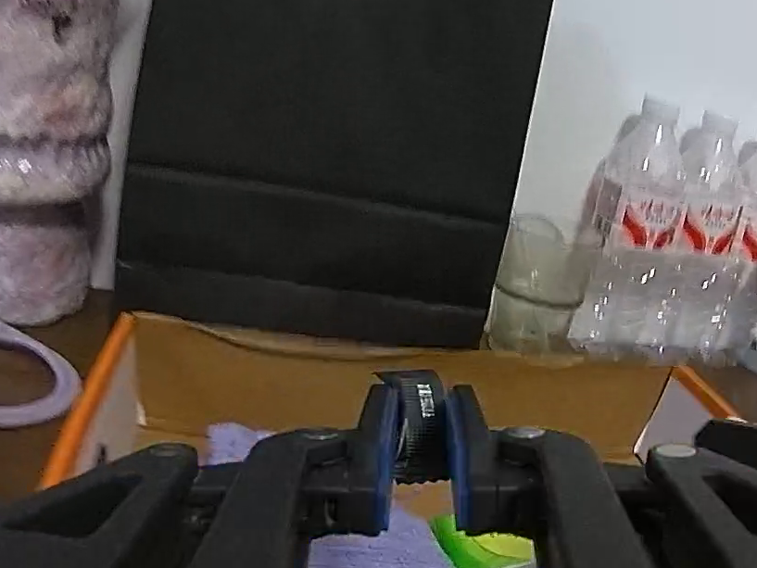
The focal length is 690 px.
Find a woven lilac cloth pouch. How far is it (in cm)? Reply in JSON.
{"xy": [404, 561], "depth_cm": 24.9}
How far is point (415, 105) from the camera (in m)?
0.436
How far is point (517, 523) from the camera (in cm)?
9.5
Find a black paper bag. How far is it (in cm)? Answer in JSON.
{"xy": [342, 51], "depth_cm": 42.5}
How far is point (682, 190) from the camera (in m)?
0.555
